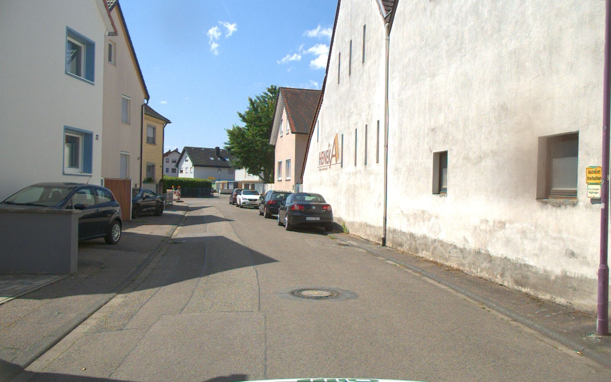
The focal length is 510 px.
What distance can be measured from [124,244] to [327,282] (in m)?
7.34

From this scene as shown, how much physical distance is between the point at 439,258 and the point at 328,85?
13132 mm

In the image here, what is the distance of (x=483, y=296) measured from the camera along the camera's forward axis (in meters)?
7.91

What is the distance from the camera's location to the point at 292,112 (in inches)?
1386

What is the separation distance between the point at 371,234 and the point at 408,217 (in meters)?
3.17

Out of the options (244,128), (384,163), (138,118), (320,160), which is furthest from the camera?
(244,128)

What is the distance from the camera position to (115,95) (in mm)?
26856

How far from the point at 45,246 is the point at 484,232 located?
7705mm

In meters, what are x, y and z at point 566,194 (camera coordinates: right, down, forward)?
(3.72, 0.09, 7.47)

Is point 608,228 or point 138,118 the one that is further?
point 138,118

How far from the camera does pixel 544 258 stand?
772 cm

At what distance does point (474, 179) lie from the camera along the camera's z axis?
9.80m

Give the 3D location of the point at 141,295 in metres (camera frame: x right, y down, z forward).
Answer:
(-2.52, 1.53, 7.64)

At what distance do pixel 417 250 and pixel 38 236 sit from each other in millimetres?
8149

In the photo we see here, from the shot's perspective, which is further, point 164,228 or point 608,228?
point 164,228

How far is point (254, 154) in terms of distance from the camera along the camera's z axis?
49.2 metres

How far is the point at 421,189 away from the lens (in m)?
12.2

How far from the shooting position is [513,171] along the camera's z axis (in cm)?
856

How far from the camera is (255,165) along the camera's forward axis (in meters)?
52.1

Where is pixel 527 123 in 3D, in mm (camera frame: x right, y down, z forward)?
(3463, -978, 8188)

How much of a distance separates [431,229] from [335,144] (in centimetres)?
988

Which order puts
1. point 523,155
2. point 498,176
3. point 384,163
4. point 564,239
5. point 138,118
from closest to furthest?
point 564,239
point 523,155
point 498,176
point 384,163
point 138,118

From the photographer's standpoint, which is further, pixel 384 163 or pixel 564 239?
pixel 384 163
